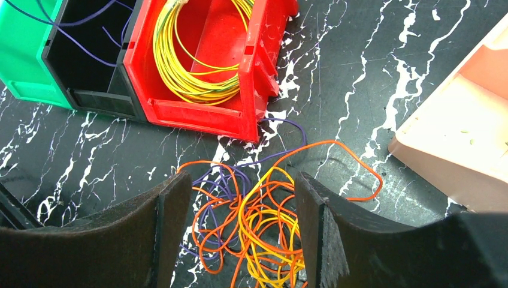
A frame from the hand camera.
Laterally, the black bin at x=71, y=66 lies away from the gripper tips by 196 millimetres left.
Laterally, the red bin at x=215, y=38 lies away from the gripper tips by 33 millimetres left.
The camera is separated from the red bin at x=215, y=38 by 291 millimetres.
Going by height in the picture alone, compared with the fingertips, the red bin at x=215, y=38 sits higher.
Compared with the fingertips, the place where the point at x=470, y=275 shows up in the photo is lower.
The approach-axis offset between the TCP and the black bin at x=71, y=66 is 176 millimetres.
